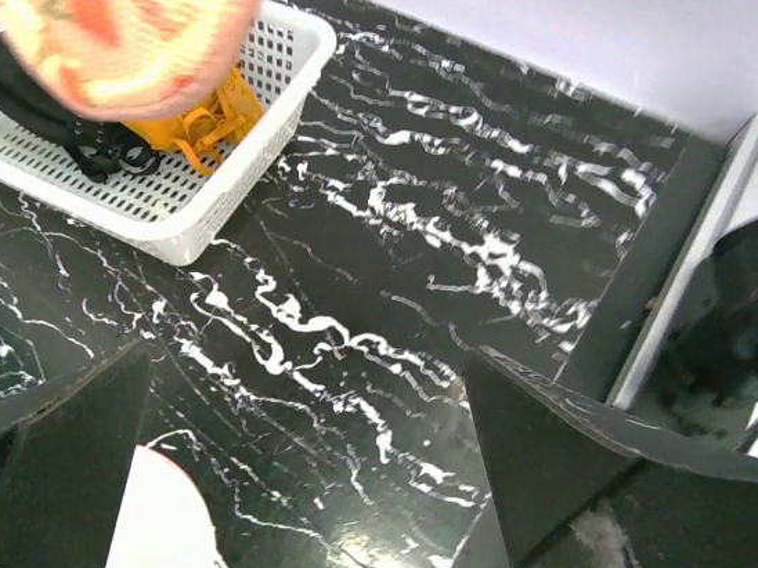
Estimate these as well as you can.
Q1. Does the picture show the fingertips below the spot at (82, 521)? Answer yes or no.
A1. No.

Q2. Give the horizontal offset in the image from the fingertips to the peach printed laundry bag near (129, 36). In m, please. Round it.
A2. 0.06 metres left.

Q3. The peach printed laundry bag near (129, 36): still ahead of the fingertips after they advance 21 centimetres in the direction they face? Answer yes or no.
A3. No.

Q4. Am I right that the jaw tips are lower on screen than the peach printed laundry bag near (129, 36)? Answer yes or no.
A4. Yes.

